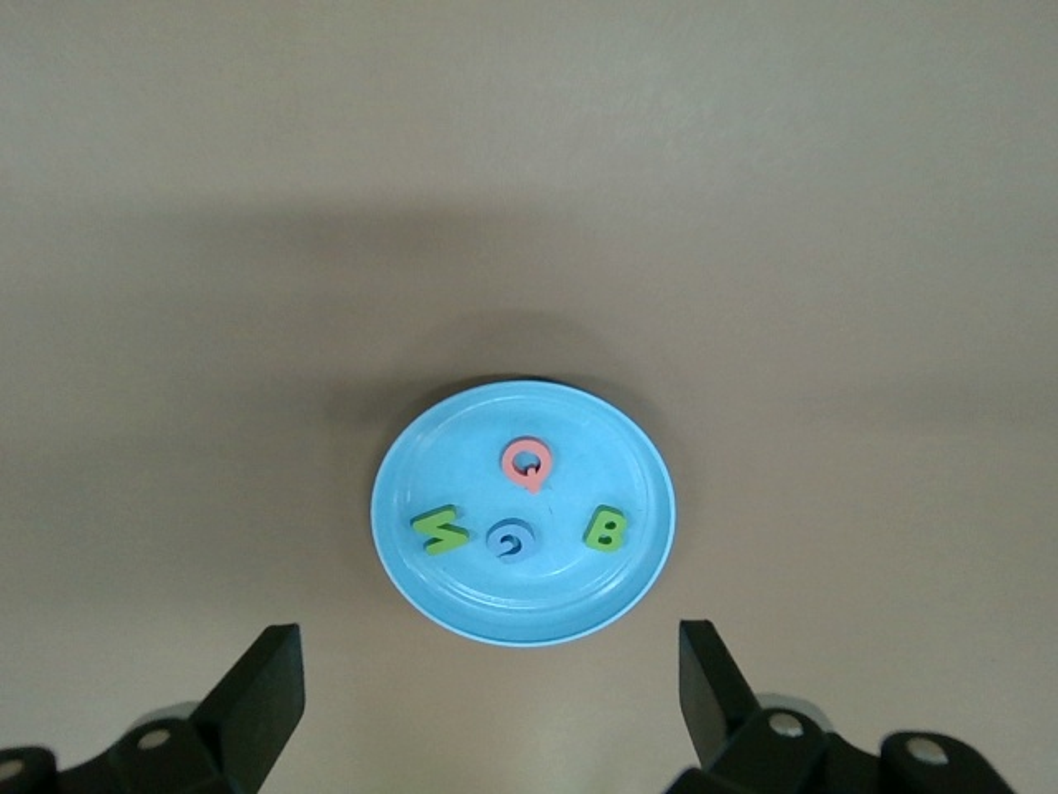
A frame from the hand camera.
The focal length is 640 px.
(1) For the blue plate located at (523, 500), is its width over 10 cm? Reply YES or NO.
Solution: YES
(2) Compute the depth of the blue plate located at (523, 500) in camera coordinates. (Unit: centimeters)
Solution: 43.5 cm
